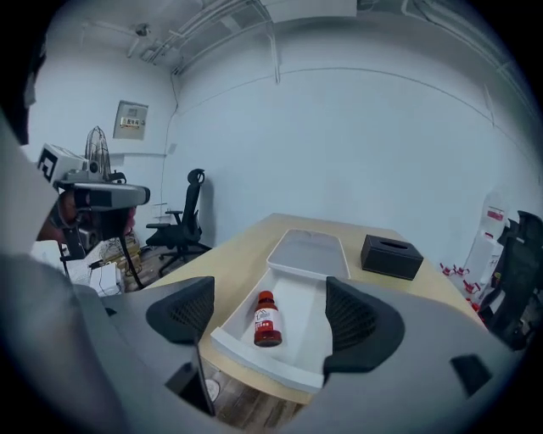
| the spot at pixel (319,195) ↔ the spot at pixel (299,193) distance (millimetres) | 171 |
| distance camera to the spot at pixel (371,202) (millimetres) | 852 |
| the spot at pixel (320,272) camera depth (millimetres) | 263 |
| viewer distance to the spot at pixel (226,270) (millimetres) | 371 |
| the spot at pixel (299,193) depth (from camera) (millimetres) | 1068 |
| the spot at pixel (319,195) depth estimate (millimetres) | 1005 |
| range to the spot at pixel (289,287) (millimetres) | 303 |
